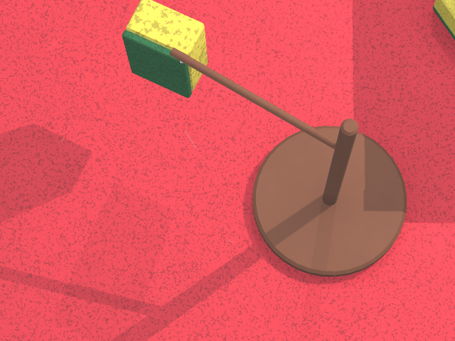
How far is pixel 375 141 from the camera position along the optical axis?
114.1 cm

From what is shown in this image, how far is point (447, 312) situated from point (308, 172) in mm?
176

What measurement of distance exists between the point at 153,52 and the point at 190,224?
0.215m

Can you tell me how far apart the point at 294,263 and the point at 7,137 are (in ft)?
0.959

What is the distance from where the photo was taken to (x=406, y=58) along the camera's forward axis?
117.4 centimetres

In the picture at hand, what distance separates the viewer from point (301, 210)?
112.2 centimetres

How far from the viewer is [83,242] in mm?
1130

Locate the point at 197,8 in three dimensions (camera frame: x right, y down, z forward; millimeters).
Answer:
(-29, -156, 1190)

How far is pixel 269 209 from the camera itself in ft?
3.682

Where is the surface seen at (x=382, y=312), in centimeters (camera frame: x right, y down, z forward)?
(13.9, 12.7, 111.0)

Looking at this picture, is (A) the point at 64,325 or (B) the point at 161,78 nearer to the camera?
(B) the point at 161,78

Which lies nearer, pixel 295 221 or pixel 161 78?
pixel 161 78

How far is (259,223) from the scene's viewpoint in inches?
44.07

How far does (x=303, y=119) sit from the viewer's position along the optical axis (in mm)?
1159

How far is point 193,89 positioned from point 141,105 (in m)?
0.133

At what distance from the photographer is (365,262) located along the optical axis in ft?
3.636

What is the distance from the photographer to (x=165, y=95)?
116.7 cm

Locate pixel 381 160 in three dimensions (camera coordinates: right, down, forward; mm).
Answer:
(140, -9, 1133)

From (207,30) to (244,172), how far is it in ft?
0.475

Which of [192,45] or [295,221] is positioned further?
[295,221]
